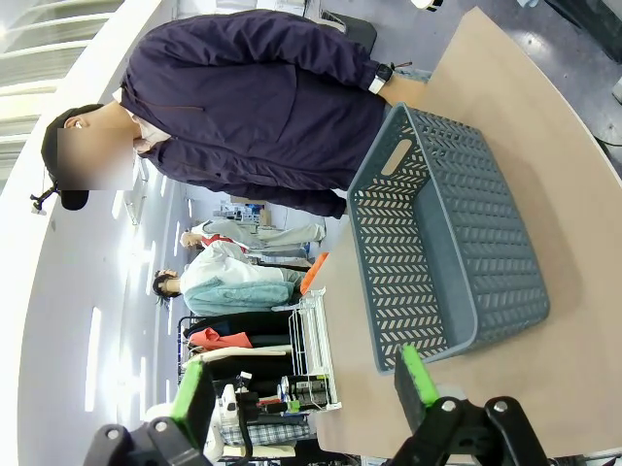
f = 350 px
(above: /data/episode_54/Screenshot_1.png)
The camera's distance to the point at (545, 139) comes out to 0.352 metres.
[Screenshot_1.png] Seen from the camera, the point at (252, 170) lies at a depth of 0.768 metres.
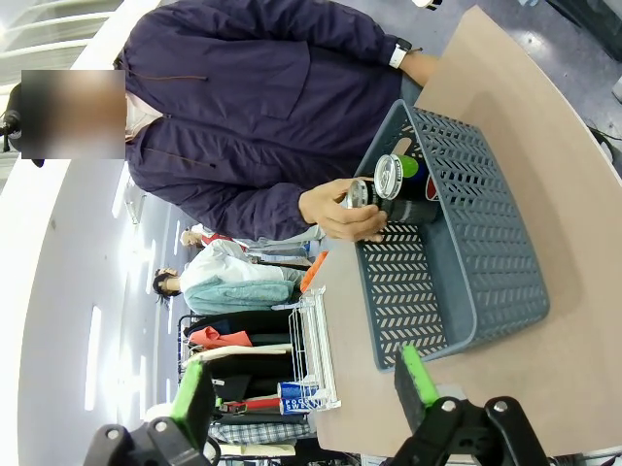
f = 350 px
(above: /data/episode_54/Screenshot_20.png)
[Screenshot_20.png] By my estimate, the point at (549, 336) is 0.339 metres from the camera.
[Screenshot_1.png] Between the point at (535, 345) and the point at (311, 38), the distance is 0.627 metres.
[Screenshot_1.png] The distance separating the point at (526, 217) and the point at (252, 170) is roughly 0.565 metres.
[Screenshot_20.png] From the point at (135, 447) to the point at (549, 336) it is 0.425 metres.
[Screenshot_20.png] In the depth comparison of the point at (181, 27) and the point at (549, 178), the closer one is the point at (549, 178).
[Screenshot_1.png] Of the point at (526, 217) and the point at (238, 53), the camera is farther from the point at (238, 53).
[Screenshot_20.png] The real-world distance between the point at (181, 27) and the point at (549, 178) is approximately 0.656 metres.
